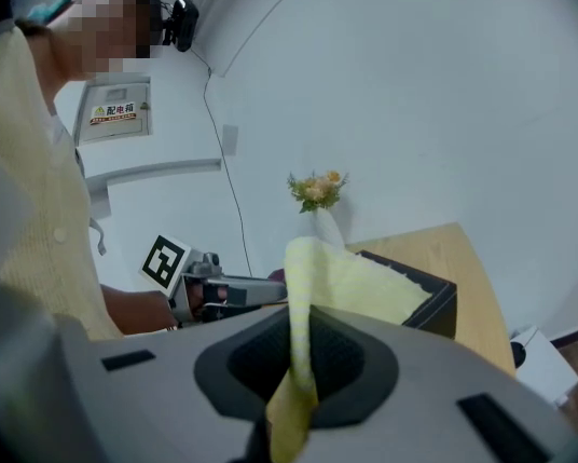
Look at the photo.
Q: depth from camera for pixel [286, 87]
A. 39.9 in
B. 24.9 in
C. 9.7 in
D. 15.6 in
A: B
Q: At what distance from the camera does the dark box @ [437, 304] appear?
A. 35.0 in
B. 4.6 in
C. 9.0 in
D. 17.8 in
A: B
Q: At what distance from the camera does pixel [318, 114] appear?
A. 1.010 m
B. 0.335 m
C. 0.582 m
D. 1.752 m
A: C
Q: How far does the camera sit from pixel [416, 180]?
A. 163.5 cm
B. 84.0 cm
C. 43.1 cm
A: C
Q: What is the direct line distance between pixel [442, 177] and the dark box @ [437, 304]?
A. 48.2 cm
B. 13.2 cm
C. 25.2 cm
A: A
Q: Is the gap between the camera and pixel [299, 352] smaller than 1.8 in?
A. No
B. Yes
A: A
